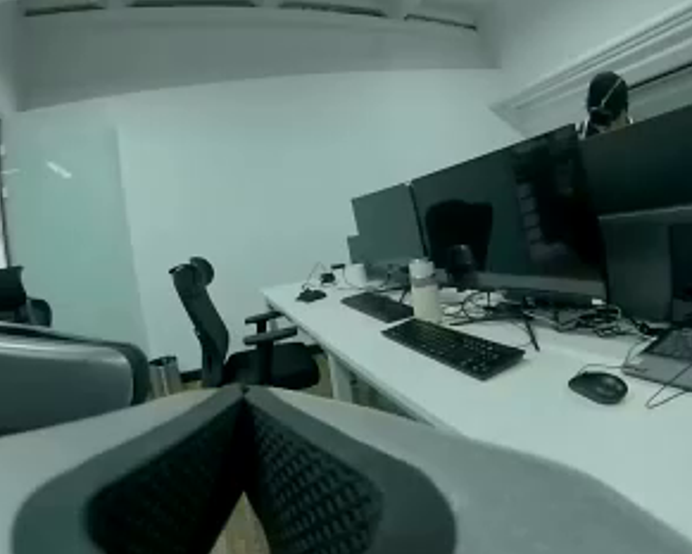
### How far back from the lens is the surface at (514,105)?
3717 millimetres from the camera.

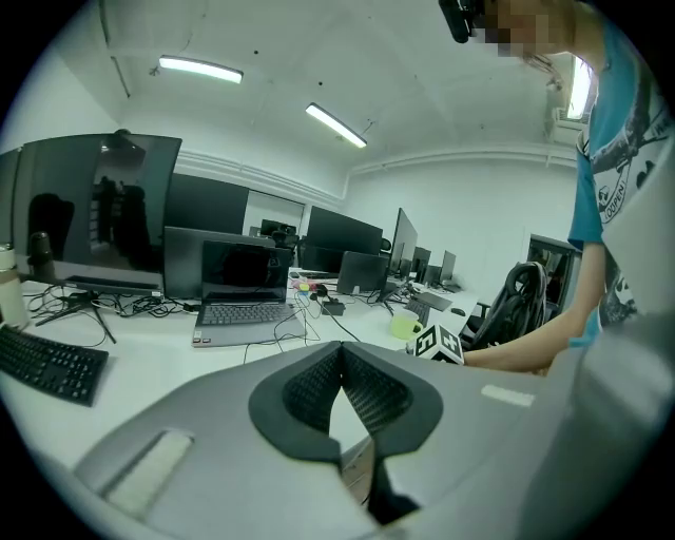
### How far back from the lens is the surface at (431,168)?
2323 millimetres from the camera.

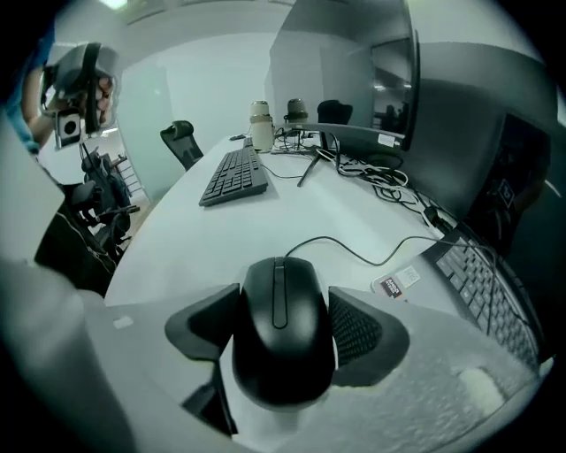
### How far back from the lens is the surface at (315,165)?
355 millimetres from the camera.

